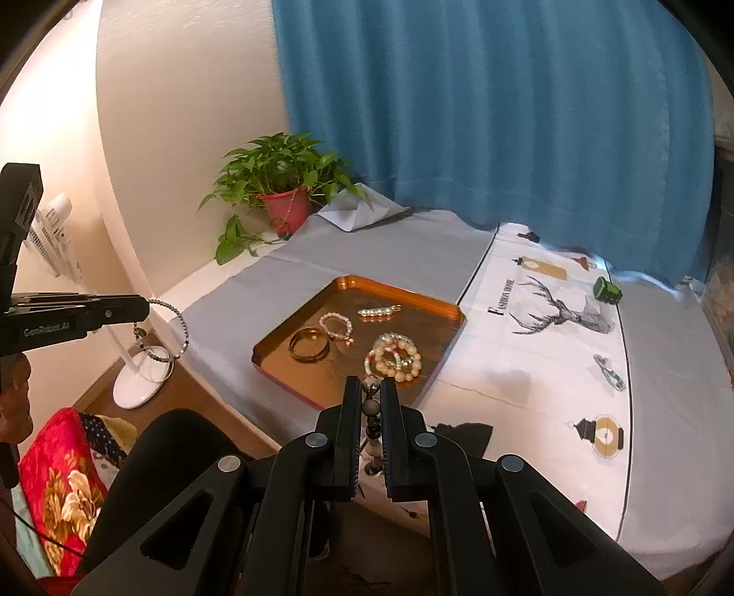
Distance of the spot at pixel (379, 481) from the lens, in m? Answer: 0.258 meters or so.
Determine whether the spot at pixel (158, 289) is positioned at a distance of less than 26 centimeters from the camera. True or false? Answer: false
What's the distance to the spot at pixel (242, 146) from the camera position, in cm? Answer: I'd estimate 69.6 centimeters.
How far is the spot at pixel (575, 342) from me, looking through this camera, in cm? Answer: That's 35.9 centimeters.
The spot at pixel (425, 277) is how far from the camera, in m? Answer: Somewhere near 0.544 meters.
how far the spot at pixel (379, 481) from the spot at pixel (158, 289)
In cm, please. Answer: Roughly 73.1 centimeters in a straight line.
